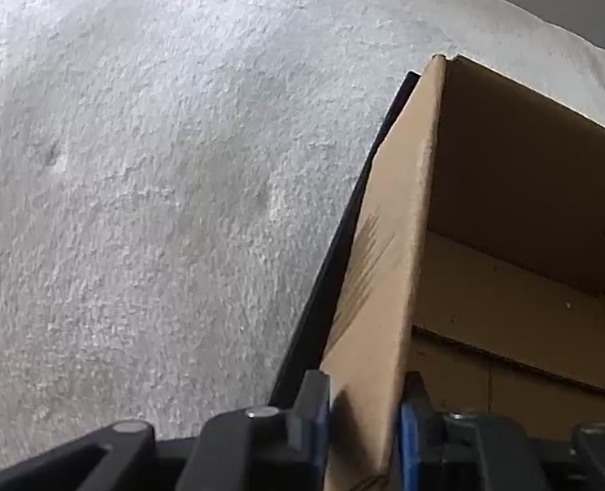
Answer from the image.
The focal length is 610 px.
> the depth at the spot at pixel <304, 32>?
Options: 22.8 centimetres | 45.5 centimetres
45.5 centimetres
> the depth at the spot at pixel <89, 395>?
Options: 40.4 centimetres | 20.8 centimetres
20.8 centimetres
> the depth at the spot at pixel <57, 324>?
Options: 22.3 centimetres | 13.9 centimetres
22.3 centimetres
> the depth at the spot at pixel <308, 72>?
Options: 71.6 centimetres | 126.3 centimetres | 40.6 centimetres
40.6 centimetres
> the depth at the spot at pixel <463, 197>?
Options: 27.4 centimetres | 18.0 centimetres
27.4 centimetres
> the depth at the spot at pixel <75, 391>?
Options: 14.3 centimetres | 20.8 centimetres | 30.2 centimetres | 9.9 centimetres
20.8 centimetres
